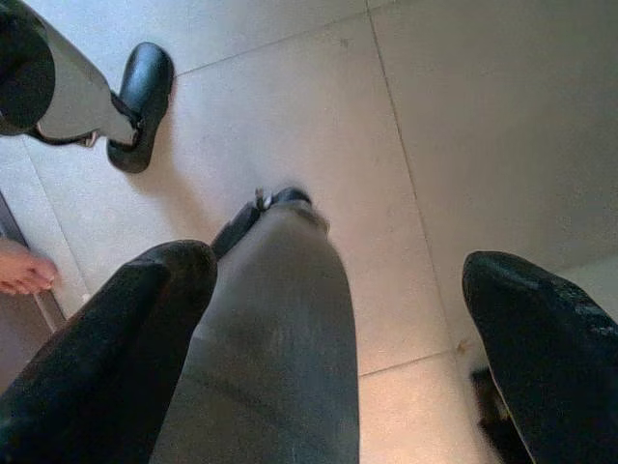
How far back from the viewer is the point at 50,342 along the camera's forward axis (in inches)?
2.38

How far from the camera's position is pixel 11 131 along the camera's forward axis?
0.282 m

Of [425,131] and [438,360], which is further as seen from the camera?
[438,360]

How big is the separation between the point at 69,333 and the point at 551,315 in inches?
3.14

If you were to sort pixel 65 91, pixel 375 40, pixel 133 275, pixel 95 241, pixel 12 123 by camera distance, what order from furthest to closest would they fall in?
pixel 95 241 > pixel 375 40 > pixel 65 91 > pixel 12 123 > pixel 133 275

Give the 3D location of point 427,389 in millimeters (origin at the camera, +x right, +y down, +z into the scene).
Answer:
(221, 303, 735)

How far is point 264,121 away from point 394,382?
52.1 centimetres

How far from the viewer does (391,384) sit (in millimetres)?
727

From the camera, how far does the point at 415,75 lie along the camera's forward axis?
58.1 cm

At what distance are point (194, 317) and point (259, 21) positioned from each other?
1.876 feet

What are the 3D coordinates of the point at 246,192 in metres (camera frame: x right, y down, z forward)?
(-0.102, -0.056, 0.630)

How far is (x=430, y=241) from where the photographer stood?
25.57 inches

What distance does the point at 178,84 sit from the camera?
58.5 centimetres

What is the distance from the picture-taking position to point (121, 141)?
55.3 cm

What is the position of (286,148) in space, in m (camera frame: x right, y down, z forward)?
(-0.037, -0.125, 0.619)

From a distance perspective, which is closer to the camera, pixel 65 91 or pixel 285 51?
pixel 65 91

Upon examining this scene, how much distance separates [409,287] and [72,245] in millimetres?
578

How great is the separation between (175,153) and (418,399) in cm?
62.7

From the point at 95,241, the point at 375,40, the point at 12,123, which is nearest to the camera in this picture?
the point at 12,123

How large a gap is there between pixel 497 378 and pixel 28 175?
2.403ft

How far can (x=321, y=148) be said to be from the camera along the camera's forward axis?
61.1cm

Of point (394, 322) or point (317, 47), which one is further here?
point (394, 322)

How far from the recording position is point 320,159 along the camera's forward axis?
0.615m
